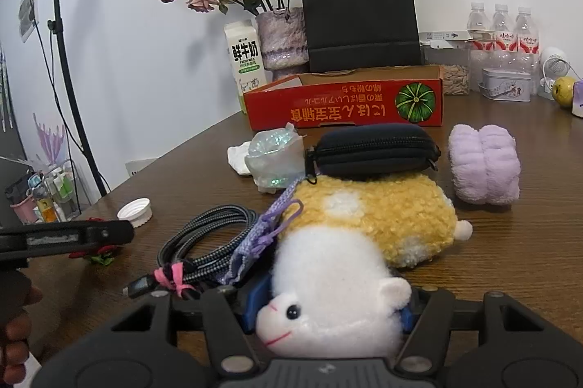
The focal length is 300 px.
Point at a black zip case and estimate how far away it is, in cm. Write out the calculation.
Position in the image: (374, 152)
Edges: (306, 159), (436, 145)
Size in pixels = sqrt((436 - 306)^2 + (159 - 145)^2) = 131 px
Real size: about 7.7 cm
Distance = focal length * real size / size in pixels = 300 * 7.7 / 131 = 17.6 cm
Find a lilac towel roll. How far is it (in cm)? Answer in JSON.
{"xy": [485, 164], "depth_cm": 19.8}
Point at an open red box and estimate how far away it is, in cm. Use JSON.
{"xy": [348, 105], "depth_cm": 43.7}
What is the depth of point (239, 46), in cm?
62.2
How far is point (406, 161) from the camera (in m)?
0.162
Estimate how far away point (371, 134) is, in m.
0.169
